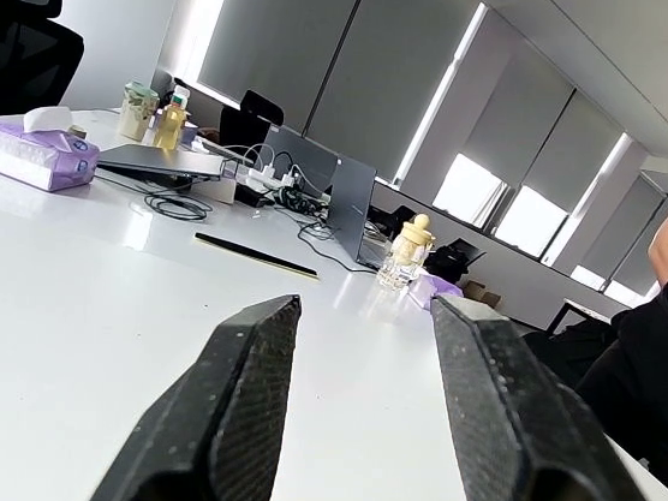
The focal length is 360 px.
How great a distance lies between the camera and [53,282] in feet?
1.118

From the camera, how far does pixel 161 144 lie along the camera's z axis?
3.630ft

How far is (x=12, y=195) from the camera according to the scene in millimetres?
471

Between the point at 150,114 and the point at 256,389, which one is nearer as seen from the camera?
the point at 256,389

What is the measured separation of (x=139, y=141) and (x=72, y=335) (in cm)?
97.6

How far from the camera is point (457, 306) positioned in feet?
0.258

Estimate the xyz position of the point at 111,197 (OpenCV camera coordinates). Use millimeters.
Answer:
(-349, -81, 609)

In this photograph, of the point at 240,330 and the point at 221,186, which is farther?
the point at 221,186

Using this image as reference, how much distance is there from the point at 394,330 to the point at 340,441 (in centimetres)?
32.8

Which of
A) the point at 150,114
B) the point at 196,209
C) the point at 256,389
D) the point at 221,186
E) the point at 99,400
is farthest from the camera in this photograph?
the point at 150,114

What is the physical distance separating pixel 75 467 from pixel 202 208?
2.058ft

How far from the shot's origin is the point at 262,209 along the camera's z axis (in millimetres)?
1040

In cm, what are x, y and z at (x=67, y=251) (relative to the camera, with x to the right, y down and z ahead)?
(-27.6, 0.3, 40.1)

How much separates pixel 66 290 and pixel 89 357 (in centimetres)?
9.5

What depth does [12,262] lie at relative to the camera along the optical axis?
34.4cm

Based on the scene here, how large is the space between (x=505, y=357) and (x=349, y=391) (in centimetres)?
34.5

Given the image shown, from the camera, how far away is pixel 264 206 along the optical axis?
3.552 ft

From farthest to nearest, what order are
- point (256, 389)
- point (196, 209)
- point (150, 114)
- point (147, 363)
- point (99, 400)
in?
point (150, 114)
point (196, 209)
point (147, 363)
point (99, 400)
point (256, 389)

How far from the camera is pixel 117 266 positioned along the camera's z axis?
0.417 m

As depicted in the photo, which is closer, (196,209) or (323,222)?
(196,209)

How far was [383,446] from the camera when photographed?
1.043 ft

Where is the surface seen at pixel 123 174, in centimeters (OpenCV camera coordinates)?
(-40.2, -14.2, 74.3)

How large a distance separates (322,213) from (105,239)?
891 millimetres
